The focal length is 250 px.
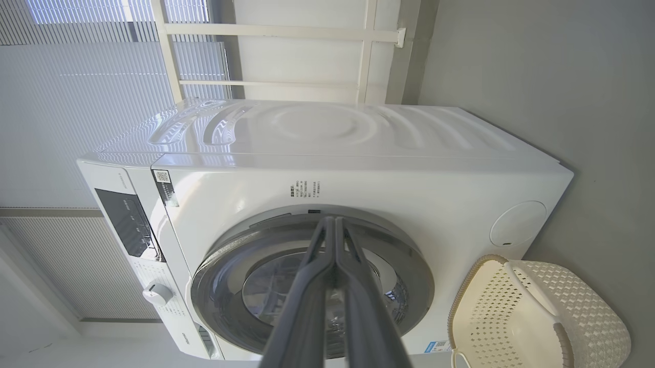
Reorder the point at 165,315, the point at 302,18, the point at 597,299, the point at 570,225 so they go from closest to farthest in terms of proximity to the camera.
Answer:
the point at 597,299 → the point at 570,225 → the point at 165,315 → the point at 302,18

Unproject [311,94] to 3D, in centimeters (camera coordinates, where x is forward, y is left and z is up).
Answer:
(110.3, 6.8, 38.1)

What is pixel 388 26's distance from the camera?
39.63 inches

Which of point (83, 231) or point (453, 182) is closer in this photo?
point (453, 182)

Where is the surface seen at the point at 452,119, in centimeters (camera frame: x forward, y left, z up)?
(59.9, -30.3, 14.7)

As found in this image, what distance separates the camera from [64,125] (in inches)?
43.95

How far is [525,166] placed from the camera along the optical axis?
0.399 metres

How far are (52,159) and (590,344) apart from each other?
1964 mm

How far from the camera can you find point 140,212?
39.4 centimetres

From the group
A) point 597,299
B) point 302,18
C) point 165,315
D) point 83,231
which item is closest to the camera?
point 597,299

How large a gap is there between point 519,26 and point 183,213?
74.2 cm

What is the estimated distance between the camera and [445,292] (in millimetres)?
529

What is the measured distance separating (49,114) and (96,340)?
1.691m

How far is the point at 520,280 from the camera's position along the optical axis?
38.9 cm

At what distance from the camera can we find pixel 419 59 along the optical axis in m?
0.917

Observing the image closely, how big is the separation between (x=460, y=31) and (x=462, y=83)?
0.153m

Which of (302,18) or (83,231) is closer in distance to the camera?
(302,18)

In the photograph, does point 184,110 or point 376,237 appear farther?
point 184,110

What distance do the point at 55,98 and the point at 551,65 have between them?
174.0cm

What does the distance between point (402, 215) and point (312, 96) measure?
0.841 metres

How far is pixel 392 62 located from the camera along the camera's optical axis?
3.477 ft

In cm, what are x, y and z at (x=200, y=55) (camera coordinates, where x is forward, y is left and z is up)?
(99.9, 50.9, 50.7)

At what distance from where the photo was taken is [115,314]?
5.904 feet
